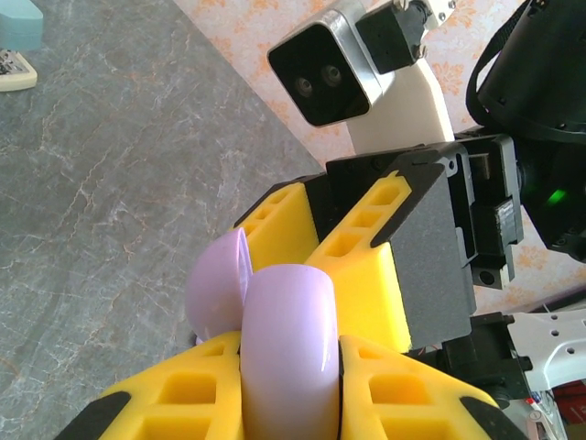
Which object, point [296, 53] or point [522, 353], has more distance to the camera?
[1] point [296, 53]
[2] point [522, 353]
[2]
Find the depth of point [553, 310].
[1] 40.1 inches
[2] 66.9 inches
[3] 14.4 inches
[4] 24.0 inches
[4]
closest to cam between point [102, 381] and point [324, 170]?
[1] point [324, 170]
[2] point [102, 381]
[2]
